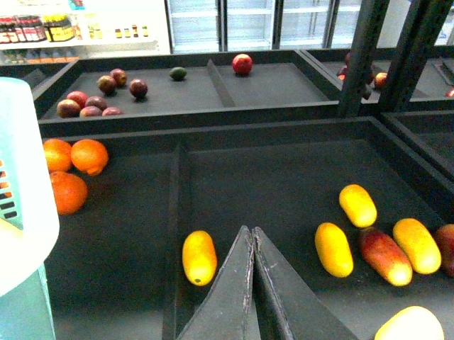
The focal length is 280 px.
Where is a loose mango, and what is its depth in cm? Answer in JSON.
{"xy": [199, 257], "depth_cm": 51.1}
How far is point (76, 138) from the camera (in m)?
0.840
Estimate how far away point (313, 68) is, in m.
1.300
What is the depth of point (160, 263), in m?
0.552
